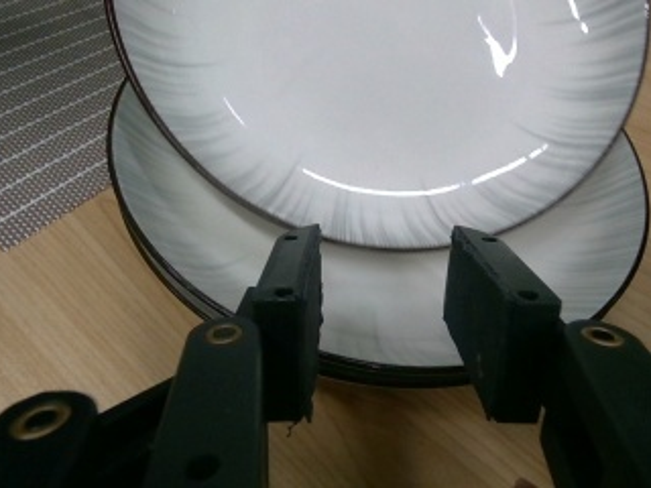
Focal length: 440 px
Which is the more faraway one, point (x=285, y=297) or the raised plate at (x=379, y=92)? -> The raised plate at (x=379, y=92).
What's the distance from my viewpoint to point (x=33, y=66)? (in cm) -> 20.8 cm.
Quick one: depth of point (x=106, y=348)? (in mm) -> 137 mm.
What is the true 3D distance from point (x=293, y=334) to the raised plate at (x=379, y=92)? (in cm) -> 12.6 cm.
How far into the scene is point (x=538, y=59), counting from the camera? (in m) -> 0.168 m.
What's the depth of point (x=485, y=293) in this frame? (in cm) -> 7.9 cm.
